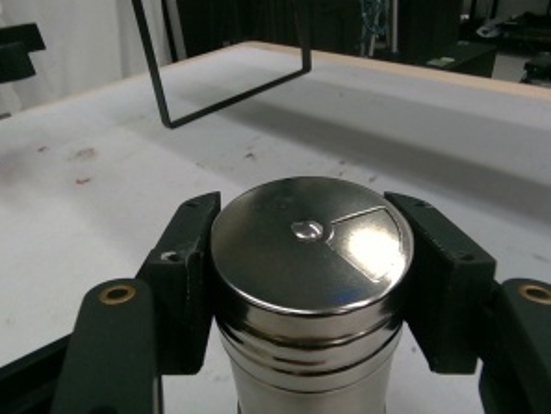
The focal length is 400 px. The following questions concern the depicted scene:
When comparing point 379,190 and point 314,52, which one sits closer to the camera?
point 379,190

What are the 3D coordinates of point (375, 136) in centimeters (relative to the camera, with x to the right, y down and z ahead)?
(8.5, -6.0, 34.3)

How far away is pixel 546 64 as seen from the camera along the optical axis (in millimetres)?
1378

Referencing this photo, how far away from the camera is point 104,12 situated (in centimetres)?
157.4

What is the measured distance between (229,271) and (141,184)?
254 mm

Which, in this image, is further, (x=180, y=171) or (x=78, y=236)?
(x=180, y=171)

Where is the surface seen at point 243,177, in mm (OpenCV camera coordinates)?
(-24, -22, 304)

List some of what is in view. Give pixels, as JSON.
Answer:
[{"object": "steel shaker", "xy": [308, 277]}]

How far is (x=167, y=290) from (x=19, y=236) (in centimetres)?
24.7

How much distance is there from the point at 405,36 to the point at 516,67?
2.382 feet

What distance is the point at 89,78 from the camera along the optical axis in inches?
64.13

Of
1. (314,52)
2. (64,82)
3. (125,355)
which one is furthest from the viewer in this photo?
(64,82)

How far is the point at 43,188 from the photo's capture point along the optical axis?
317mm

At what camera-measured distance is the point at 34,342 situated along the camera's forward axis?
193 mm

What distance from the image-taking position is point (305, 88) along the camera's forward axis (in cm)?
45.9

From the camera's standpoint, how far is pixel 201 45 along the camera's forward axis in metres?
1.960

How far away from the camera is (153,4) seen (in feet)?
5.548

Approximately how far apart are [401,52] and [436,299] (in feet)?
8.459
